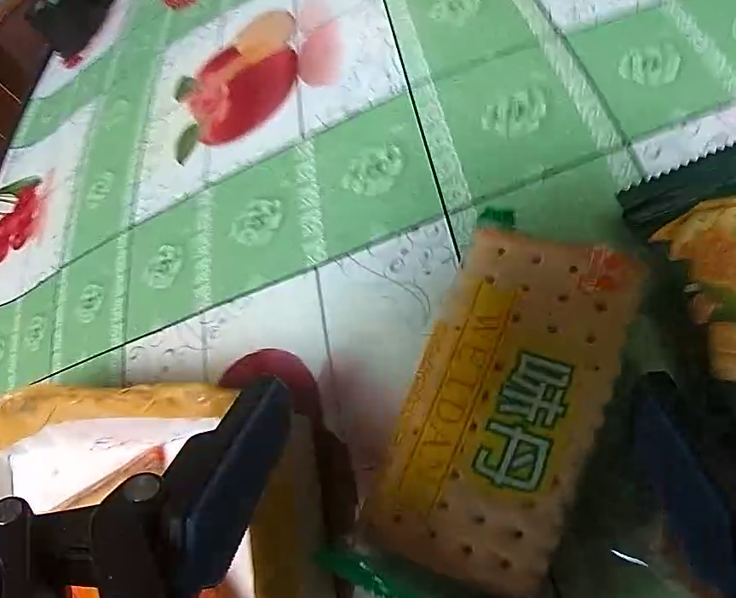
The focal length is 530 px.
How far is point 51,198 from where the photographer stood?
27.8 centimetres

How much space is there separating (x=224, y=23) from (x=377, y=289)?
0.20 meters

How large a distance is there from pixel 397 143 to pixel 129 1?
0.34 meters

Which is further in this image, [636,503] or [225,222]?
[225,222]

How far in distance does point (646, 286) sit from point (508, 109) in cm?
8.3

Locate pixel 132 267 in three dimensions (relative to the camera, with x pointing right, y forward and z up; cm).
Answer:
(-10.4, 21.5, 1.1)

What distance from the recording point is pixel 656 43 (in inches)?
5.79

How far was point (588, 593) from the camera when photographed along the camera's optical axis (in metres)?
0.11

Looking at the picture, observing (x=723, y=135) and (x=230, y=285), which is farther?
(x=230, y=285)

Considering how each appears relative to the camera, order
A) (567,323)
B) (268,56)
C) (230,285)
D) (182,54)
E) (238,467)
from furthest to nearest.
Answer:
1. (182,54)
2. (268,56)
3. (230,285)
4. (567,323)
5. (238,467)

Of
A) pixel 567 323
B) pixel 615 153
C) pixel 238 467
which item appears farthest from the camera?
pixel 615 153

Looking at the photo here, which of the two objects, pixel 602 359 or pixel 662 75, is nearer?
pixel 602 359

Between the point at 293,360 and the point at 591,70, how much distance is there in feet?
0.45

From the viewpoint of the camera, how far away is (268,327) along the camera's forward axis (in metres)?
0.17

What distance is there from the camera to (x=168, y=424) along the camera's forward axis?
151 millimetres

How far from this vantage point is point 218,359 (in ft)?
0.58

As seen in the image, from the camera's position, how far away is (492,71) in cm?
17.1

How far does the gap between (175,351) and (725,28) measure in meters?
0.23

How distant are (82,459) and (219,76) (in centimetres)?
18.9

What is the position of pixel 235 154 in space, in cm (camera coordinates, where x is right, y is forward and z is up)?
(-5.7, 21.2, 5.9)

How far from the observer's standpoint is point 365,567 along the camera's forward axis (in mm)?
118

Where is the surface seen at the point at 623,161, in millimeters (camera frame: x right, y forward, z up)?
(75, 139, 40)

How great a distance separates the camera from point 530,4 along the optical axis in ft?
0.58
